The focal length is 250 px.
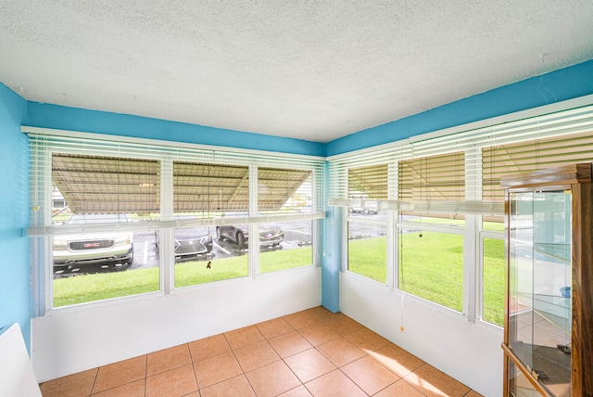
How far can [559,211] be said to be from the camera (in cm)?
110

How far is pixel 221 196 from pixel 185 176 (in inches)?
19.1

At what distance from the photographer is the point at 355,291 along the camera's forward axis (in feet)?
11.0

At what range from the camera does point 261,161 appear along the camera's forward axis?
3.34m

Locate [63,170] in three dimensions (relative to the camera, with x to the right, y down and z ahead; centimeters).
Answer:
(-230, -28, 242)

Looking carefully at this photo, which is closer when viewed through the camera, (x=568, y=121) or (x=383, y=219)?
(x=568, y=121)

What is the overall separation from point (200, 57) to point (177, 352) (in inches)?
114

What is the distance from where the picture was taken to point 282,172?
11.9 ft

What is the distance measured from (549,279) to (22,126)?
3850 mm

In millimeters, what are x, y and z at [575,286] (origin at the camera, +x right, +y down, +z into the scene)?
(1057, 331, 927)

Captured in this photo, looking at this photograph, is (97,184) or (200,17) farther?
(97,184)

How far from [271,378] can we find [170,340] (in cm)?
126

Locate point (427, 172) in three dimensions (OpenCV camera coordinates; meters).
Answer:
(1.34, -0.27, 2.51)

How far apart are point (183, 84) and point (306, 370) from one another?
2.81 meters

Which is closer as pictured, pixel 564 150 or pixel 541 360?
pixel 541 360

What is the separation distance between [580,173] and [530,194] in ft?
1.35

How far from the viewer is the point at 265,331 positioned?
10.2 ft

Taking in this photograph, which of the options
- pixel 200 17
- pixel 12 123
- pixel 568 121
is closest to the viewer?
pixel 200 17

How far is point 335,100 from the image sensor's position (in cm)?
221

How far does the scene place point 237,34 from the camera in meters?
1.30

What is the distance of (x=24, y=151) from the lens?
214cm

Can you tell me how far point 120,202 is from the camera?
2.60m

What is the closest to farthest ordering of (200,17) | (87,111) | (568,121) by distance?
(200,17)
(568,121)
(87,111)
